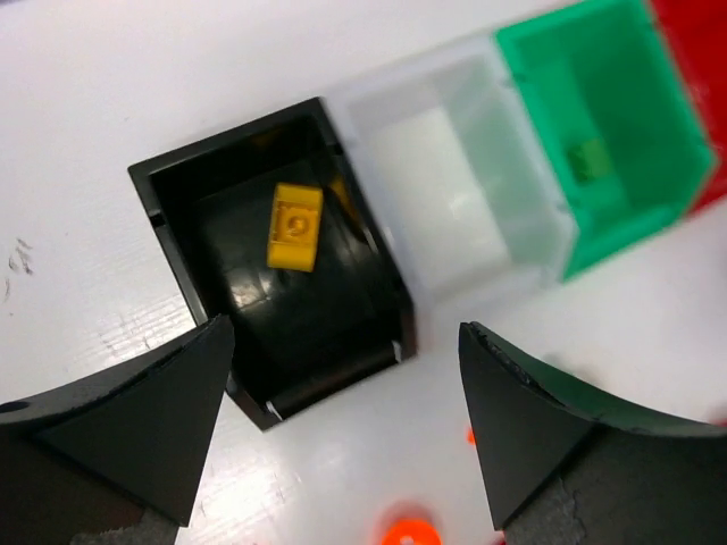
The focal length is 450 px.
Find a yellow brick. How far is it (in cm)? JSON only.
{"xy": [297, 227], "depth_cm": 31.7}
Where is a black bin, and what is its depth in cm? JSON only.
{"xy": [194, 274], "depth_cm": 25.6}
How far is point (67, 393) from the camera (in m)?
0.083
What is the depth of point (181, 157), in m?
0.251
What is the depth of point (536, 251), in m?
0.326
